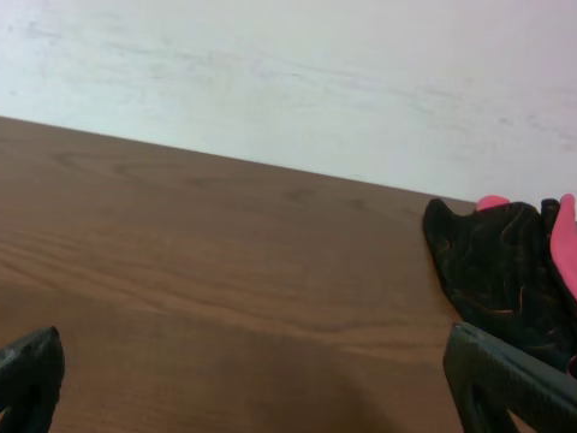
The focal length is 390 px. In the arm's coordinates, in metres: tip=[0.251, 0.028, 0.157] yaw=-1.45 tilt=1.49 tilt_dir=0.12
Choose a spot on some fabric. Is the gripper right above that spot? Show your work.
Fabric: at (509, 296)
Where the gripper would land: below the image
Offset right in the image ≈ 0.279 m
Offset up in the image ≈ 0.242 m
Image right, in the arm's axes = (cos(yaw), sin(yaw)) = (cos(-1.45), sin(-1.45)) = (0.121, -0.993)
Image up, in the arm's axes = (-sin(yaw), cos(yaw)) = (0.993, 0.121)
Move = offset right × image right + offset up × image up = 0.279 × (0.121, -0.993) + 0.242 × (0.993, 0.121) = (0.274, -0.248) m
Goal = tip + move = (0.251, 0.028) + (0.274, -0.248) = (0.525, -0.220) m
Length of the move = √(0.274² + (-0.248)²) = 0.370 m
Lined up (within 0.02 m)? 0.370 ≥ 0.02, so no
